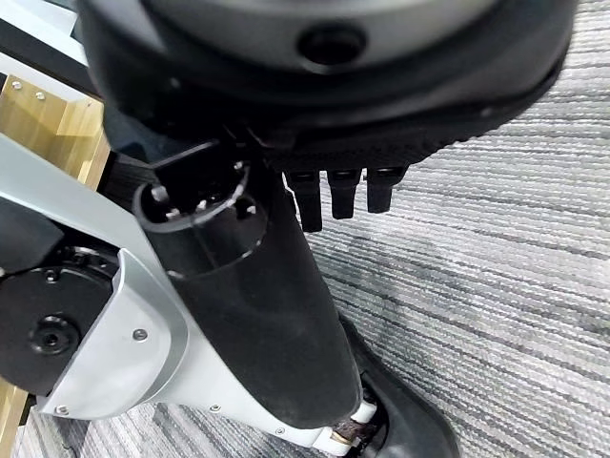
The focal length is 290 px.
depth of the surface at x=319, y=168 Around 8 centimeters.
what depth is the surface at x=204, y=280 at The camera is 7 centimeters from the surface at x=204, y=280.
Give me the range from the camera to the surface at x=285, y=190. It's about 8 centimeters away.
